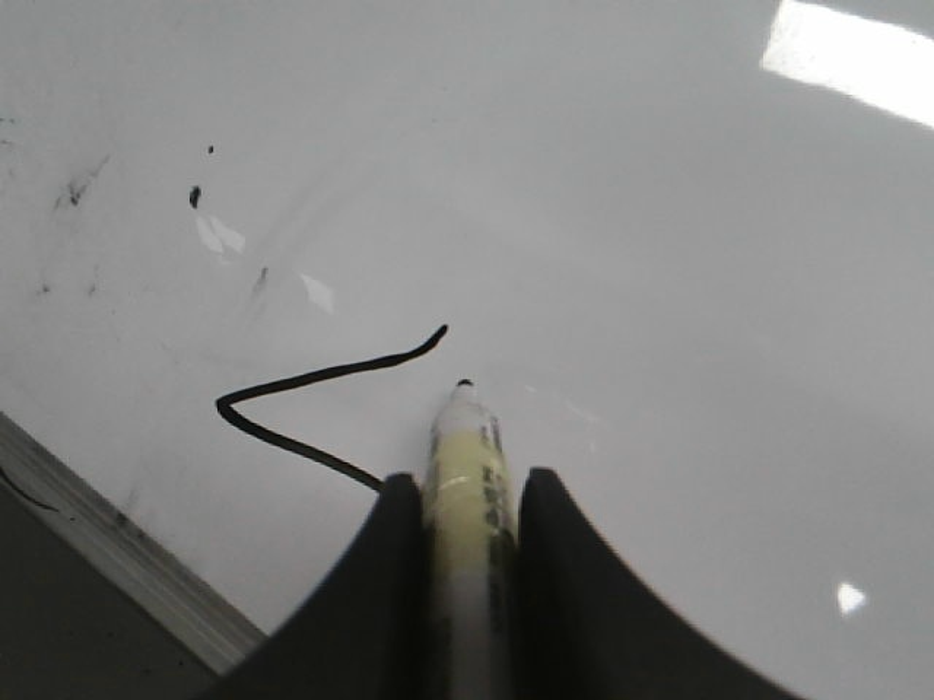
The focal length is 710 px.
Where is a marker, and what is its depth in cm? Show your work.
Pixel: (467, 498)
Endpoints: (430, 542), (516, 538)
Size in the image = √((516 - 430)² + (542 - 538)²) = 86 px
Actual size ≈ 1.3 cm
Depth = focal length × actual size / size in the image = 710 × 1.3 / 86 = 10.7 cm
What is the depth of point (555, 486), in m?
0.109
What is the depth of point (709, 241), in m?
0.188
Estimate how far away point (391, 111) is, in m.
0.218
